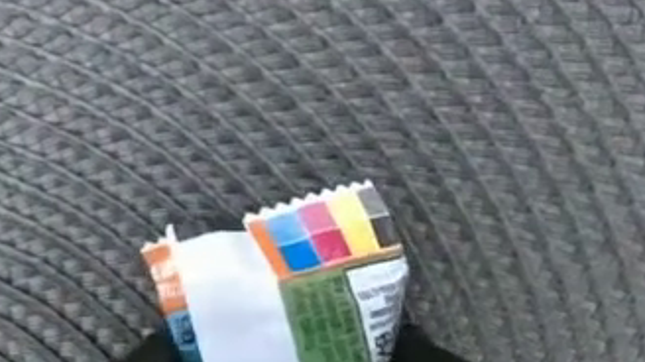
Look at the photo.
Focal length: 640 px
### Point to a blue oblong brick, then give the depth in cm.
not in view

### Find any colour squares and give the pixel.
x=319, y=233

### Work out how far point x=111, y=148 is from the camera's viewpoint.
about 11 centimetres

